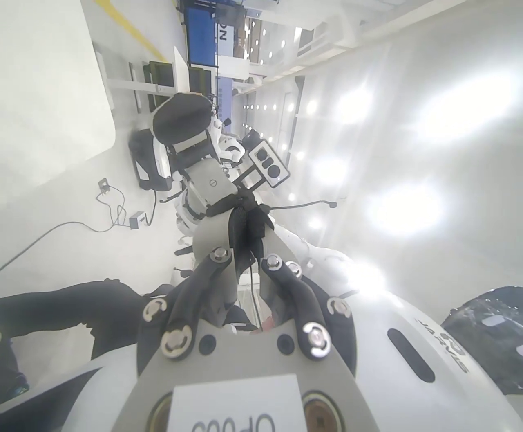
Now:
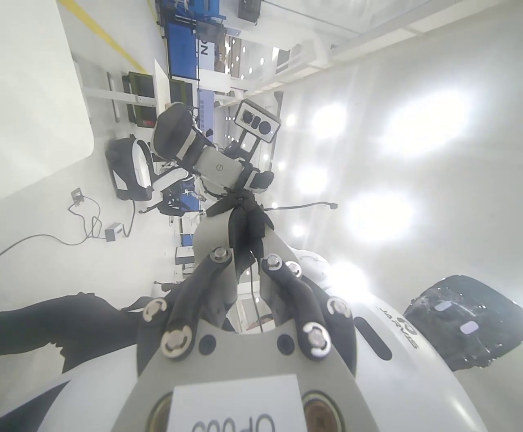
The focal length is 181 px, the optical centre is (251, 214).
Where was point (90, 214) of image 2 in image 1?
[115, 203]
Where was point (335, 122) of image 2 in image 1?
[361, 108]
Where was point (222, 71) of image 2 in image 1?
[241, 56]
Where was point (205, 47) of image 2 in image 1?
[224, 32]
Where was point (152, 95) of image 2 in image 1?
[171, 85]
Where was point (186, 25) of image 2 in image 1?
[205, 9]
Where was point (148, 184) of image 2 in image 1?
[168, 174]
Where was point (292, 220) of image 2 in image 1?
[308, 212]
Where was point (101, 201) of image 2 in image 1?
[124, 191]
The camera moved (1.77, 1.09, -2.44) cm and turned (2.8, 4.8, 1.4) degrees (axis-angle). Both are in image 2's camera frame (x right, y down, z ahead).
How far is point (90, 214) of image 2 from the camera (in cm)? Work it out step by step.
Match in image 1: (115, 203)
Lens distortion: small
Corrected for the turn = (115, 203) rotated by (-2.8, -4.8, -1.4) degrees = (90, 215)
Parallax in y = 215 - 214 = 1 px, too small to triangulate
Estimated depth ≈ 156.3 cm
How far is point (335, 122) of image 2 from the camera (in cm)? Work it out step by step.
Match in image 1: (361, 108)
Lens distortion: small
Corrected for the turn = (361, 108) rotated by (-2.8, -4.8, -1.4) degrees = (336, 122)
Parallax in x = 336 - 335 = 1 px, too small to triangulate
Estimated depth ≈ 446.1 cm
